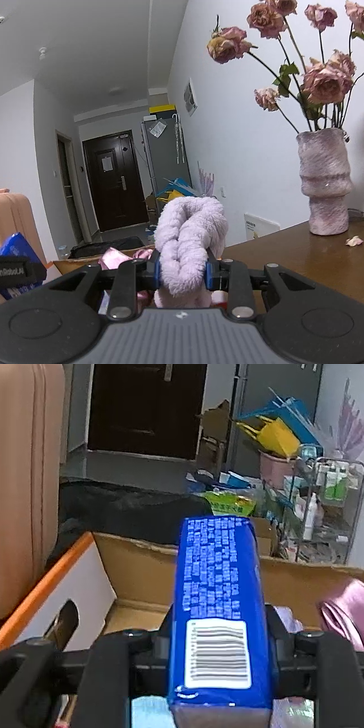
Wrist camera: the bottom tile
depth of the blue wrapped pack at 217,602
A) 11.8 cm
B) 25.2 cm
A
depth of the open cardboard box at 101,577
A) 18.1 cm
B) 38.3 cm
B
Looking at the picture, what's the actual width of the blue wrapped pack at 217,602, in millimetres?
25 mm
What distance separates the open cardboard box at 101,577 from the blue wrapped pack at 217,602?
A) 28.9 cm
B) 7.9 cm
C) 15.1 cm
A
